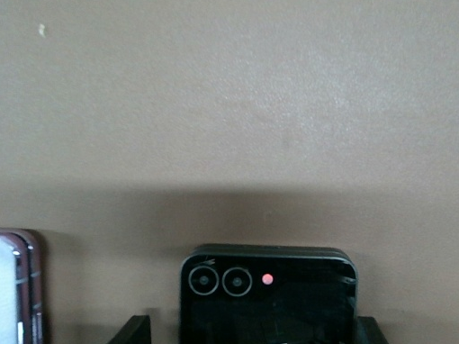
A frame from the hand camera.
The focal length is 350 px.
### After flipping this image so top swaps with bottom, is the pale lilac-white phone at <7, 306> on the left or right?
left

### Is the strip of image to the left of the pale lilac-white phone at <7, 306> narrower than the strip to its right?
yes

